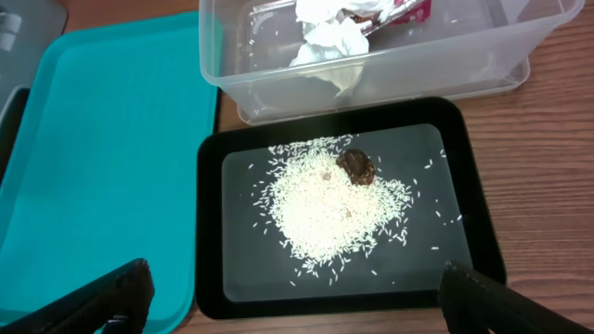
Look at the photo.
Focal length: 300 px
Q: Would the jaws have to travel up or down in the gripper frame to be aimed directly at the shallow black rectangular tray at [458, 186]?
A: down
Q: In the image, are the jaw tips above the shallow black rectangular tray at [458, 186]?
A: no
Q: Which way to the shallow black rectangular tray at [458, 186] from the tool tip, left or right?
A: right
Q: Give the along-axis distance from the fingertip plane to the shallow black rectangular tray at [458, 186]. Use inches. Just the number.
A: 7.6
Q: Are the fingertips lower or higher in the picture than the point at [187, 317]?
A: higher
